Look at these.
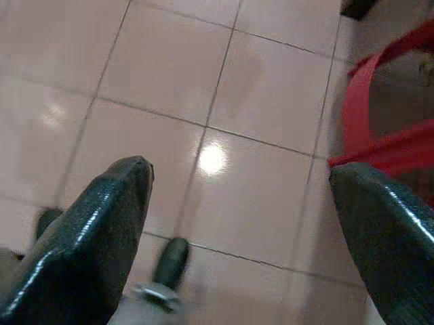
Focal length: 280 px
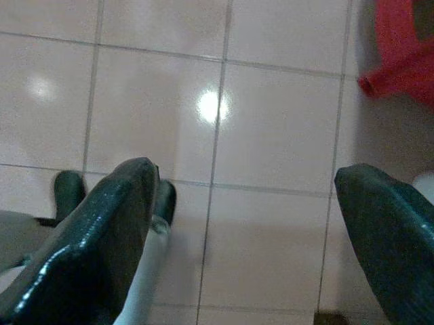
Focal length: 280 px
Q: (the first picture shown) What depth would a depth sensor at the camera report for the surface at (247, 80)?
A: 75.3 centimetres.
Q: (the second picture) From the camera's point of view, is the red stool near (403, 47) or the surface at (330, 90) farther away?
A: The surface at (330, 90).
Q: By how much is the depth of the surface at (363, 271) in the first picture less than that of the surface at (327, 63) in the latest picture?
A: 60.7 centimetres.
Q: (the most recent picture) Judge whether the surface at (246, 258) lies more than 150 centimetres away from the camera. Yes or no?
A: No.
